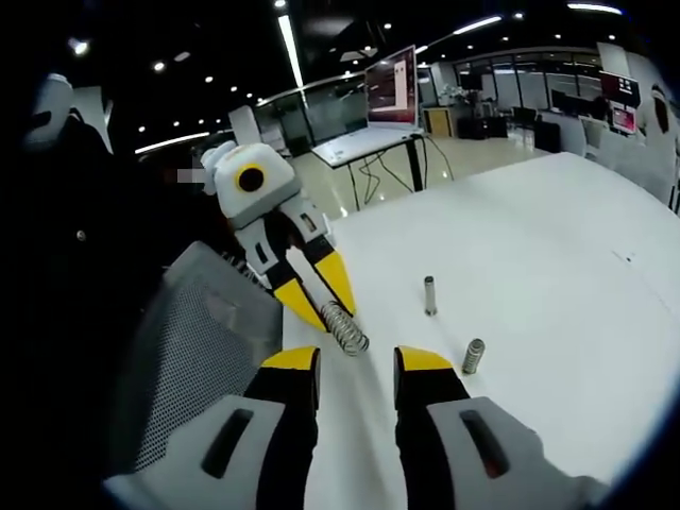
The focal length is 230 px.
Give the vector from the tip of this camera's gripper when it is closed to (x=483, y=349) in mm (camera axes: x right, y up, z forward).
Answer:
(113, -23, 30)

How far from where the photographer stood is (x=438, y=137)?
4317 mm

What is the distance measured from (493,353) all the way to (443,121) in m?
5.172

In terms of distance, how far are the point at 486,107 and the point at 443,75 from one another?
132.6 centimetres

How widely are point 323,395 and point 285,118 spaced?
18.316ft

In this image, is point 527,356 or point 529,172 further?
point 529,172

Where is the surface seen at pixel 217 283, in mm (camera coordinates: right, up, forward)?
(-184, -46, 275)

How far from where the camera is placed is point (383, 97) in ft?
1.981

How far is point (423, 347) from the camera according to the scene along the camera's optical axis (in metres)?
0.230

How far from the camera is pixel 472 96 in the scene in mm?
3418

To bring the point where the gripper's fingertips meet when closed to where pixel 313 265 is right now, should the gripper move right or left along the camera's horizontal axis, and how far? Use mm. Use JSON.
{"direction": "left", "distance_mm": 31}

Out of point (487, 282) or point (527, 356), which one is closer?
point (527, 356)

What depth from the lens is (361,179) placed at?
9.821ft

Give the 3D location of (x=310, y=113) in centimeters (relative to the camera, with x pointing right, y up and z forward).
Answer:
(-88.4, 319.4, 450.2)

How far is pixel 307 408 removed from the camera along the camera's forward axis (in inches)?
2.46

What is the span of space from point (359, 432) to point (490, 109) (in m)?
5.535

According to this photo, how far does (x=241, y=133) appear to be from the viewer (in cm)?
398.4

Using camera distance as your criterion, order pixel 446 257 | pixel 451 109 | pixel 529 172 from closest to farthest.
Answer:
pixel 446 257 < pixel 529 172 < pixel 451 109

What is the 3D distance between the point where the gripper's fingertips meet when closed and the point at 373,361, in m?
0.130

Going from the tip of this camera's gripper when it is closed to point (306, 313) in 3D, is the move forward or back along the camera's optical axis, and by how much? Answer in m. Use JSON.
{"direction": "forward", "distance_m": 0.028}

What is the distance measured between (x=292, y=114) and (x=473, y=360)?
220.52 inches

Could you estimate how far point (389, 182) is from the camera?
9.073 feet

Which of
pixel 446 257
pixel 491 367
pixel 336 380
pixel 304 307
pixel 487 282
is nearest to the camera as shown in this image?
pixel 304 307

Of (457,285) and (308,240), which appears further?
(457,285)

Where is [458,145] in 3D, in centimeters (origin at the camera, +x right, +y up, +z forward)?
(213.9, 205.7, 368.4)

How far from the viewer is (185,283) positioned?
0.756 ft

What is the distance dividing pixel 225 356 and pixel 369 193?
252.7 cm
